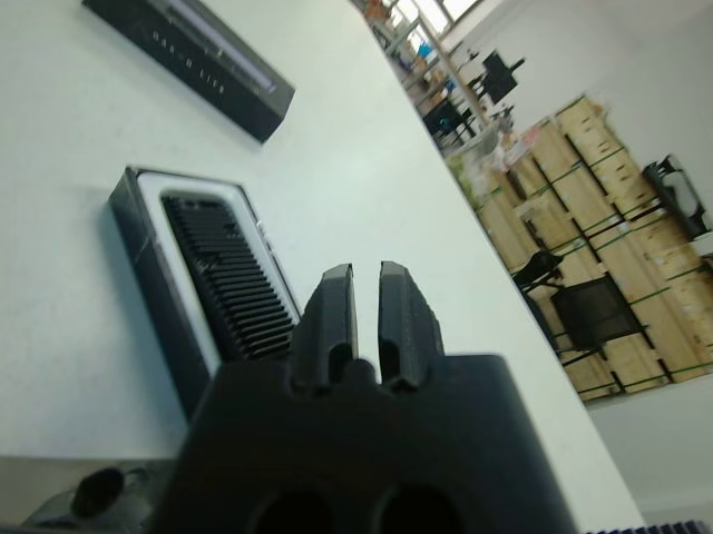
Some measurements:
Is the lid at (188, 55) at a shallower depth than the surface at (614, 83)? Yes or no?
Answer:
Yes.
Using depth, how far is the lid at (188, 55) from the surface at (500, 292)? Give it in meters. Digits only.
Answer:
0.469
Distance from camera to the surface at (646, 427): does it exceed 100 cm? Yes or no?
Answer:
Yes.
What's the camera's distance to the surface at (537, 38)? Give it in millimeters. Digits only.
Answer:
3839
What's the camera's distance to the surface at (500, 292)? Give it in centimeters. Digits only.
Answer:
51.1
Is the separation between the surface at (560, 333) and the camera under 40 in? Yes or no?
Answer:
No.
